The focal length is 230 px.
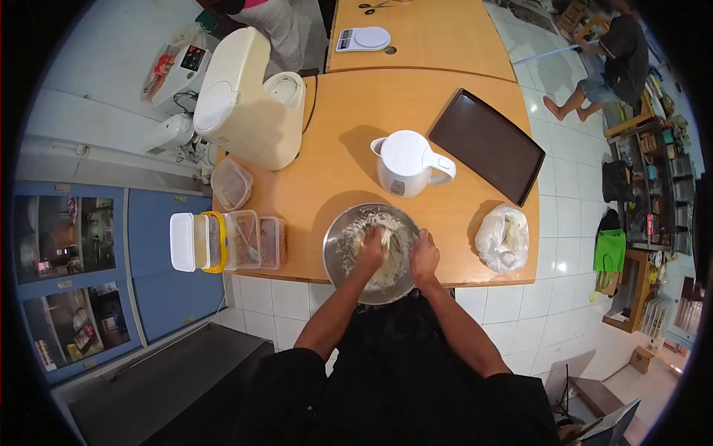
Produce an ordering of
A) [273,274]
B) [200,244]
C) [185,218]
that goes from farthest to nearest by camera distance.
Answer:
[273,274], [200,244], [185,218]

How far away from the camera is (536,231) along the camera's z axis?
23.19 inches

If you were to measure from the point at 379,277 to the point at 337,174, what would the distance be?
1.096 ft

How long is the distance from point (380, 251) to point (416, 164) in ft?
0.81

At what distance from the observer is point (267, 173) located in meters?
0.71

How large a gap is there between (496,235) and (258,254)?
669mm

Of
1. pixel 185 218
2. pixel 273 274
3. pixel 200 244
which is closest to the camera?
pixel 185 218

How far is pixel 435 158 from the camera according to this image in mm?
440

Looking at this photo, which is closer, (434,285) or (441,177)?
(434,285)

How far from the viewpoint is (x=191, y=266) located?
460mm

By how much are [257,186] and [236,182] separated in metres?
0.08

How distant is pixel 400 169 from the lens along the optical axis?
0.45m

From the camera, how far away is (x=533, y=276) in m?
0.60

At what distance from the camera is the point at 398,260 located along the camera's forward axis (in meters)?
0.66

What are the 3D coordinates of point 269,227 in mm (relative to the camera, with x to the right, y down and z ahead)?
(-271, -12, 642)

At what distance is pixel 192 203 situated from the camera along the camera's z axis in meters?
1.16

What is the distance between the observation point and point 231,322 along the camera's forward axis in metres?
1.59

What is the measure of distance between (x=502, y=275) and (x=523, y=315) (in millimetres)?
1034

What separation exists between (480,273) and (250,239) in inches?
27.71

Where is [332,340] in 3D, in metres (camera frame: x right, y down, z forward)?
(-0.057, 0.220, 0.424)

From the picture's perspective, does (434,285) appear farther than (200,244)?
No

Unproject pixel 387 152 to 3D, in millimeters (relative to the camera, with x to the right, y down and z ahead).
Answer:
(55, -166, 458)
